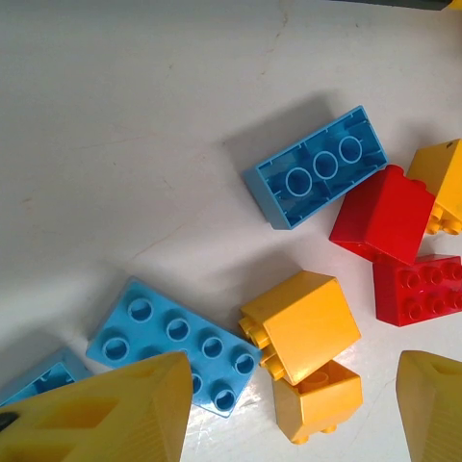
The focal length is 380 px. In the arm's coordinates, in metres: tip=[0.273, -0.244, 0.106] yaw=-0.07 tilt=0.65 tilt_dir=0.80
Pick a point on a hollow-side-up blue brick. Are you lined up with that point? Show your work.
Hollow-side-up blue brick: pixel (61, 370)
Spot straight below the gripper: (218, 321)
Offset right in the image: about -0.056 m
Offset up in the image: about -0.011 m
Image right, in the arm's axes = (cos(yaw), sin(yaw)) = (cos(-0.07), sin(-0.07)) = (0.998, -0.070)
Image up, in the arm's axes = (-sin(yaw), cos(yaw)) = (0.070, 0.998)
Move = offset right * image right + offset up * image up = -0.056 * (0.998, -0.070) + (-0.011) * (0.070, 0.998) = (-0.057, -0.007) m
New position = tip + move = (0.273, -0.244) + (-0.057, -0.007) = (0.216, -0.251) m
Length of the move = sqrt((-0.057)^2 + (-0.007)^2) = 0.057 m
Lined up (within 0.02 m)? 0.057 >= 0.02, so no
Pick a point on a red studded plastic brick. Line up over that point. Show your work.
Red studded plastic brick: pixel (420, 293)
Spot straight below the gripper: (218, 321)
Offset right in the image: about 0.108 m
Offset up in the image: about 0.005 m
Image right, in the arm's axes = (cos(yaw), sin(yaw)) = (cos(-0.07), sin(-0.07)) = (0.998, -0.070)
Image up, in the arm's axes = (-sin(yaw), cos(yaw)) = (0.070, 0.998)
Move = offset right * image right + offset up * image up = 0.108 * (0.998, -0.070) + 0.005 * (0.070, 0.998) = (0.108, -0.003) m
New position = tip + move = (0.273, -0.244) + (0.108, -0.003) = (0.381, -0.247) m
Length of the move = sqrt(0.108^2 + (-0.003)^2) = 0.108 m
Already lined up (within 0.02 m)? 0.108 >= 0.02, so no
